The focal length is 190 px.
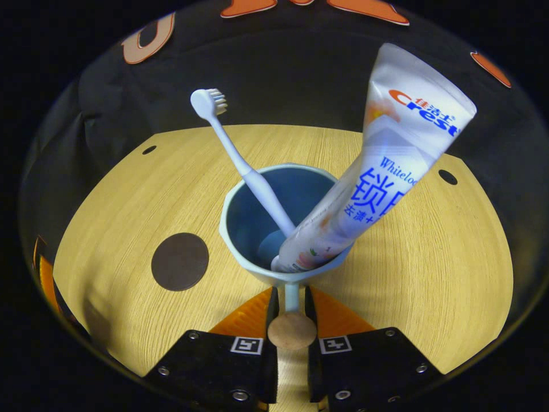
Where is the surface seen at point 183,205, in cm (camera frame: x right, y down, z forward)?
(-13.4, -0.2, 24.6)

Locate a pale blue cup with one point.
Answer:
(226, 224)

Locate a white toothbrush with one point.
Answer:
[241,166]

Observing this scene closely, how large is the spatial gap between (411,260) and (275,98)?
18.00 inches

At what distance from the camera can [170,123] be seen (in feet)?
1.628

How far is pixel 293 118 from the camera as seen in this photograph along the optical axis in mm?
424

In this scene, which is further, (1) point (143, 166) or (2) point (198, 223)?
(1) point (143, 166)

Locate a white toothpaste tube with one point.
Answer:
(384, 171)

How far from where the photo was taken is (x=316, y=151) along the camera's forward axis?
0.318 metres

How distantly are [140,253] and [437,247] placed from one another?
385 mm

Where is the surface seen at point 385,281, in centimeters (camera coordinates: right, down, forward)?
(10.8, 8.5, 14.3)

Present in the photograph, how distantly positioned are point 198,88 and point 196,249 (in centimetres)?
47.9

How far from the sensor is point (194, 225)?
217 millimetres

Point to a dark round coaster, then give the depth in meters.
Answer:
(179,261), 0.182 meters

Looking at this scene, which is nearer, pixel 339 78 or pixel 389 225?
pixel 389 225

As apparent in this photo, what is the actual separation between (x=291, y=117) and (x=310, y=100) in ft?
0.257

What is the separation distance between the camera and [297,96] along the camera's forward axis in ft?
1.185

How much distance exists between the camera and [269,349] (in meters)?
0.060

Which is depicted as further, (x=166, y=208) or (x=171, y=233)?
(x=166, y=208)

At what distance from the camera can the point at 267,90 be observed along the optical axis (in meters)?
0.360

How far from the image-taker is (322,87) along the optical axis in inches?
12.57
